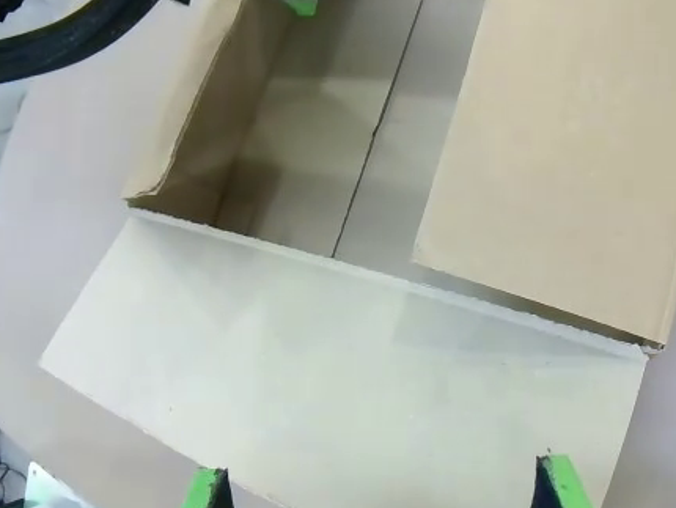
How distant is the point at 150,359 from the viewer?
0.315m

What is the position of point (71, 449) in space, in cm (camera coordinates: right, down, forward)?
(-27.2, 19.0, 50.7)

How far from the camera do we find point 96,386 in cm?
31.4

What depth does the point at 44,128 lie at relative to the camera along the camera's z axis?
643 mm

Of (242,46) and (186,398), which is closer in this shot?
(186,398)

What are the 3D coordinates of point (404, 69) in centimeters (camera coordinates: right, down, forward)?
(5.2, -14.7, 43.5)

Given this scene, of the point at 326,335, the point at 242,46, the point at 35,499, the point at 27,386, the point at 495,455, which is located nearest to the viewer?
the point at 495,455

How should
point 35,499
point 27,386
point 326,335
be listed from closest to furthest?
point 326,335 < point 27,386 < point 35,499

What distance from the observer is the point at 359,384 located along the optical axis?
270mm

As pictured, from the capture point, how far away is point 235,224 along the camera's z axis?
470 mm

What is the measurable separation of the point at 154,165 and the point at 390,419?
257 mm

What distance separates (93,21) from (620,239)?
0.231 m

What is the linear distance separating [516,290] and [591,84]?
0.108 meters

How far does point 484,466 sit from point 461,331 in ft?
0.221

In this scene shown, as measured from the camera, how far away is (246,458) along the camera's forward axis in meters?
0.262

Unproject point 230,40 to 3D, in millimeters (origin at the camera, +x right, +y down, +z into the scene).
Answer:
(-85, -169, 423)

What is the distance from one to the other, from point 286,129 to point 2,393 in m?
0.454

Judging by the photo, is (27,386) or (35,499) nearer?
(27,386)

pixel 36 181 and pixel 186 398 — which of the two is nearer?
pixel 186 398

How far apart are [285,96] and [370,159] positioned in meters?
0.107

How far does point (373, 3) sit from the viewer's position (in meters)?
0.465

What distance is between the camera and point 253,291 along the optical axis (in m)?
0.320

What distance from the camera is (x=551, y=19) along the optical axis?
25.3cm
